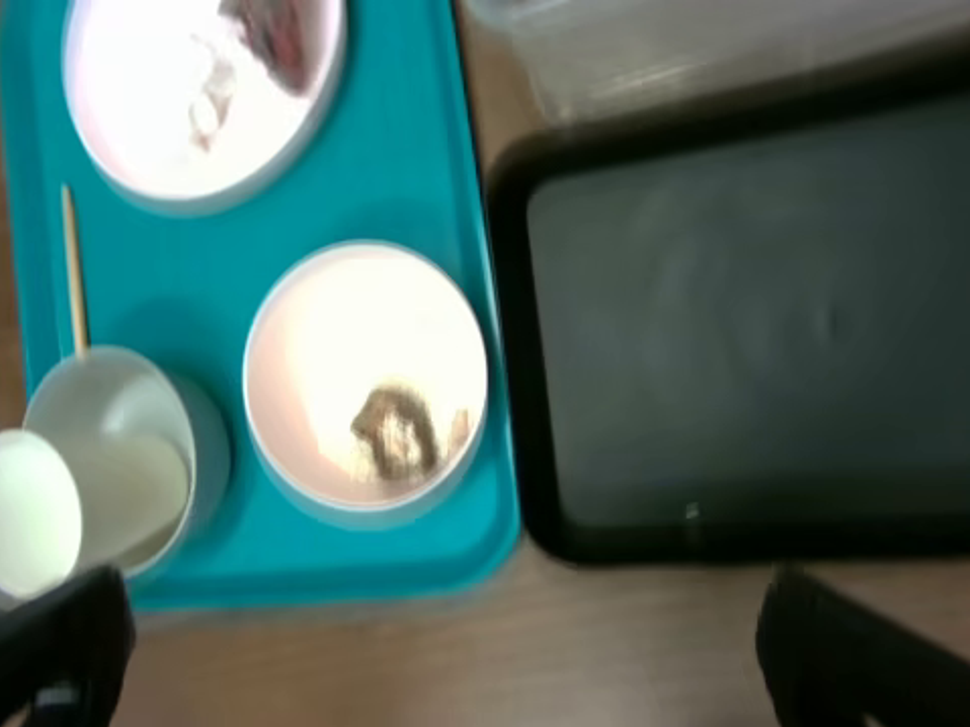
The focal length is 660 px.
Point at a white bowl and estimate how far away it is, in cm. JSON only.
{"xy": [367, 385], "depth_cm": 32.7}
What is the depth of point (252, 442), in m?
0.370
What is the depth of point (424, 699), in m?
0.338
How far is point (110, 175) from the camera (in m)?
0.378
